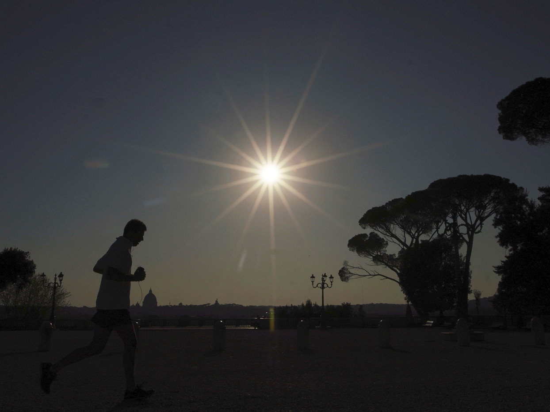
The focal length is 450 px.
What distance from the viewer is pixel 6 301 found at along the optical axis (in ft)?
159

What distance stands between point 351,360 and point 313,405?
5.11 metres

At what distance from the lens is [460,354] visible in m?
10.3

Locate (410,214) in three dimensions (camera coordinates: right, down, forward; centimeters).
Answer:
(1175, 74, 3860)

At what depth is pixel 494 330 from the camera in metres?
27.3

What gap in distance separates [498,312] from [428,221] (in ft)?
53.4

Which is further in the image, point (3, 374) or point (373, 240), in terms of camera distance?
point (373, 240)

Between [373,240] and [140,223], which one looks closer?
[140,223]

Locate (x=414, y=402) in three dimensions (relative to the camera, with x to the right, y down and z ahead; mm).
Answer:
(1428, 2023, 4556)

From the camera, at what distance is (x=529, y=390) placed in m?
5.27

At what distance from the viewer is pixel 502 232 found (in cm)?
2771

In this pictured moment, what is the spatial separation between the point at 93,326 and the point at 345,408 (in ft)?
115

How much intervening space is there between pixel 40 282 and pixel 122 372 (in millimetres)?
48618

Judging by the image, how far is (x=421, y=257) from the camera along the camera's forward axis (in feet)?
119

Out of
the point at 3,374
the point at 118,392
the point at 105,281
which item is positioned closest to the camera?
the point at 105,281

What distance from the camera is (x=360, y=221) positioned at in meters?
42.6

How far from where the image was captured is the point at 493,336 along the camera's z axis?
19.5m

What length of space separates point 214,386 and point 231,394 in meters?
0.68

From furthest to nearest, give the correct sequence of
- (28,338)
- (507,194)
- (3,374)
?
(507,194) > (28,338) > (3,374)

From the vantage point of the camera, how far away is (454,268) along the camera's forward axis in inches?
1487

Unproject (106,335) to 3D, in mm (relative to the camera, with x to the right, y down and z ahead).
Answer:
(-1624, 1255, 4375)

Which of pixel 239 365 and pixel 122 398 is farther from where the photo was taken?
pixel 239 365

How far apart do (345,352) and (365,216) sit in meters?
31.5
